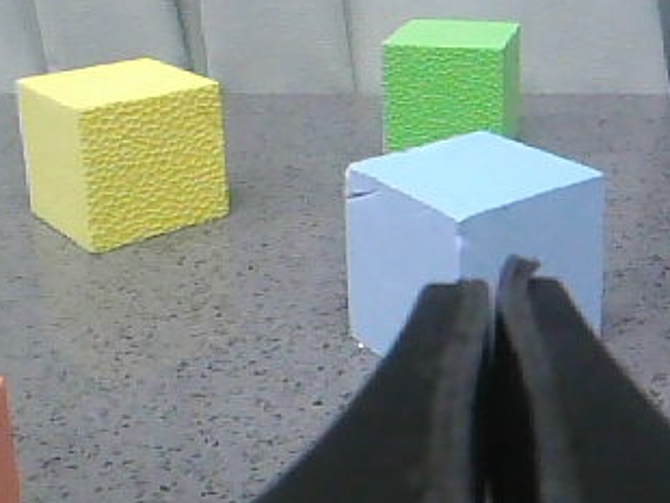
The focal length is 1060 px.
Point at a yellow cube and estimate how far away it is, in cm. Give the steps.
Location: (126, 134)
Endpoints: (26, 167), (223, 141)
Apparent span = √((223 - 26)² + (167 - 141)²) = 199 px
True span ≈ 8.2 cm
Distance from the camera = focal length × true span / apparent span = 1060 × 8.2 / 199 = 43.7 cm
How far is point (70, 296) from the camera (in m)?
0.384
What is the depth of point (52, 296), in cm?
38.4
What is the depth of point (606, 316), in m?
0.368
